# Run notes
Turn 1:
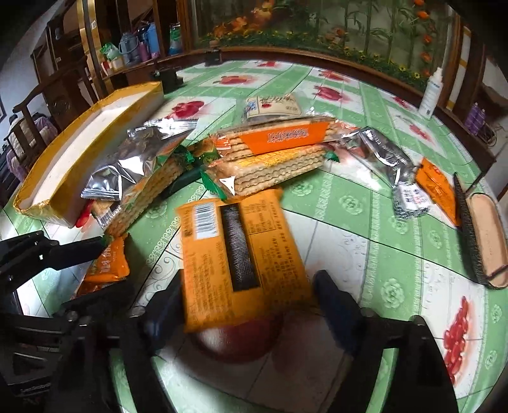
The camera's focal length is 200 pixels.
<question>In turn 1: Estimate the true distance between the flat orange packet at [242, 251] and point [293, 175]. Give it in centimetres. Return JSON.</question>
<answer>{"result_cm": 7.4}</answer>
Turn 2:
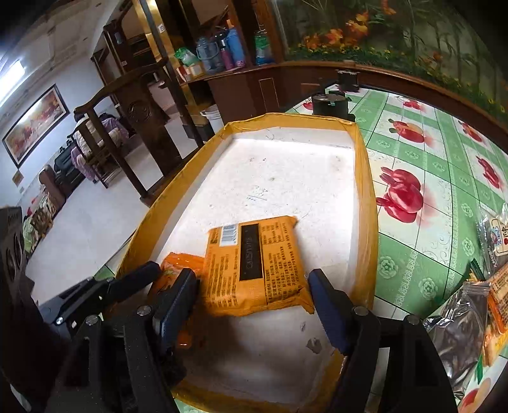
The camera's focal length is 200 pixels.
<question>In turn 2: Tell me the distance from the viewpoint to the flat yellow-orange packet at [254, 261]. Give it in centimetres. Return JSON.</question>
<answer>{"result_cm": 12.9}</answer>
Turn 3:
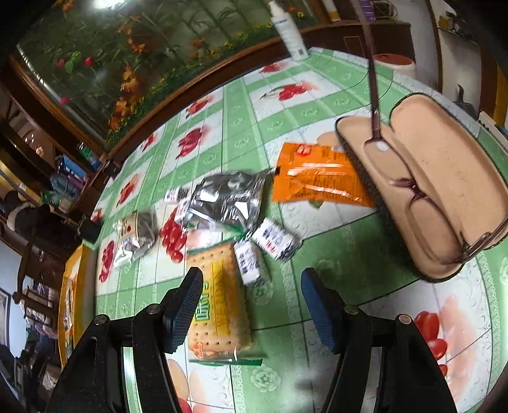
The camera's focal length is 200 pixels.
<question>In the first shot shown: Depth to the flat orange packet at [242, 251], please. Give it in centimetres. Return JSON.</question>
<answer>{"result_cm": 11.1}</answer>
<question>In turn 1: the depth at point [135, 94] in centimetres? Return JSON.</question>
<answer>{"result_cm": 27.9}</answer>
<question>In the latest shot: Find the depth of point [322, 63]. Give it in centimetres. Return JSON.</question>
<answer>{"result_cm": 28.4}</answer>
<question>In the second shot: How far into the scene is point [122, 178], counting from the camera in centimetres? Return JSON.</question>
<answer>{"result_cm": 214.4}</answer>
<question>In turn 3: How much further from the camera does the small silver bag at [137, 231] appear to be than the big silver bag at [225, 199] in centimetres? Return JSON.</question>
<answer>{"result_cm": 4.5}</answer>
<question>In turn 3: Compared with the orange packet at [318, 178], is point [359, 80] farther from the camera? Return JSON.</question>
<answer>{"result": true}</answer>
